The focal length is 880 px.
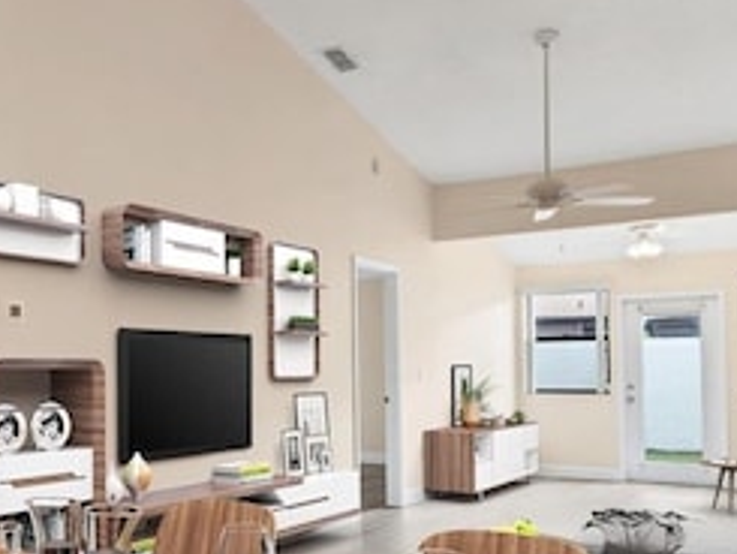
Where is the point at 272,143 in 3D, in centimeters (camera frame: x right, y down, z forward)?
(-70, -90, 618)

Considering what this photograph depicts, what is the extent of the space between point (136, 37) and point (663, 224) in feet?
17.2

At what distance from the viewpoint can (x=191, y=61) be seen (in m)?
5.36

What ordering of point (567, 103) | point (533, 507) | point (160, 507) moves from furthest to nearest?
point (533, 507) > point (567, 103) > point (160, 507)

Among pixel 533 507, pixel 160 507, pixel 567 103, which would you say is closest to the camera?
pixel 160 507

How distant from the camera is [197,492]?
4.91m

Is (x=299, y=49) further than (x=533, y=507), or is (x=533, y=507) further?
(x=533, y=507)

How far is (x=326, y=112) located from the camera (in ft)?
22.4

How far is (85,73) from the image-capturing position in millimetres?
4534

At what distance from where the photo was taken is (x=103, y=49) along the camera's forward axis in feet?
15.4

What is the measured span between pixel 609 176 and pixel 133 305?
4.75 metres

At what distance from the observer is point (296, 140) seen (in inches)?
254

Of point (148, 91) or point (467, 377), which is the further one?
point (467, 377)

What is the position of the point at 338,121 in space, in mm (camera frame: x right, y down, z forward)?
(-286, -1157, 6993)

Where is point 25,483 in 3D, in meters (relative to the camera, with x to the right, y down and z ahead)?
(-1.52, 0.91, 3.63)

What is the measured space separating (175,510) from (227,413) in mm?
3155

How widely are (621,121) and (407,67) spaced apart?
1.78 m

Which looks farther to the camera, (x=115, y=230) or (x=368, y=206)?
(x=368, y=206)

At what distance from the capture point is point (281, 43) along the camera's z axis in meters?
6.29

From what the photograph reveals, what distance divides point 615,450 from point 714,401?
1059mm

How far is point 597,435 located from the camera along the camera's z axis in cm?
1027

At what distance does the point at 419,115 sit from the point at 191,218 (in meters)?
2.77

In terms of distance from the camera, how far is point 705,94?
695cm
